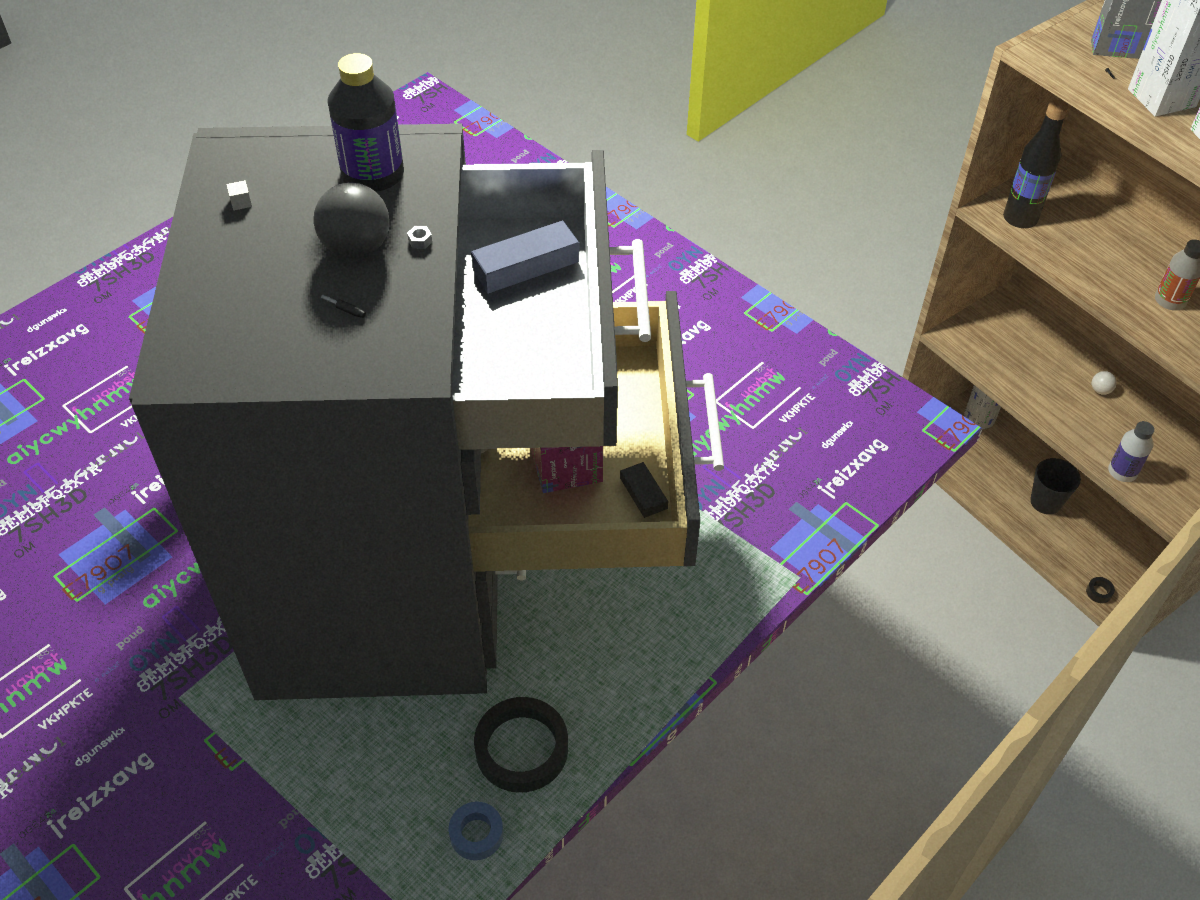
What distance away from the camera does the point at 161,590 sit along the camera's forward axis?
157.5 centimetres

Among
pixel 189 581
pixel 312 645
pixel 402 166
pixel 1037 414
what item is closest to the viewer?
pixel 402 166

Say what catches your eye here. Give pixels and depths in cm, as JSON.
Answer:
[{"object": "block", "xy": [239, 195], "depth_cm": 122.2}]

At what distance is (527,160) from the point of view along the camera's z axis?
2077 millimetres

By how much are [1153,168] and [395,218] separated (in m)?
1.513

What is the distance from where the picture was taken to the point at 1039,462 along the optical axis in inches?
107.53

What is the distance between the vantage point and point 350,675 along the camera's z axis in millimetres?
1449

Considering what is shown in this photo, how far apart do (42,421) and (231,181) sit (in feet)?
2.137

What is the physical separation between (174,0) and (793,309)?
265.3 cm

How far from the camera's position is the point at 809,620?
250.7 cm

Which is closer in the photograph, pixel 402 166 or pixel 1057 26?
pixel 402 166

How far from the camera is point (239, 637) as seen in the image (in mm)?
1377

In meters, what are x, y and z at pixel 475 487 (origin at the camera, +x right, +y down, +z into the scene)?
(-0.116, 0.035, 1.226)

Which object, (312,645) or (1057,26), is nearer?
(312,645)

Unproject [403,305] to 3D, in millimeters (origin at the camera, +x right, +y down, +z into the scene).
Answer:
(-173, -127, 1157)

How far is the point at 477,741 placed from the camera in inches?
56.28

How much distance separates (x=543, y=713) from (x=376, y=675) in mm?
189

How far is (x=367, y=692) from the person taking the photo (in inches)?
58.28
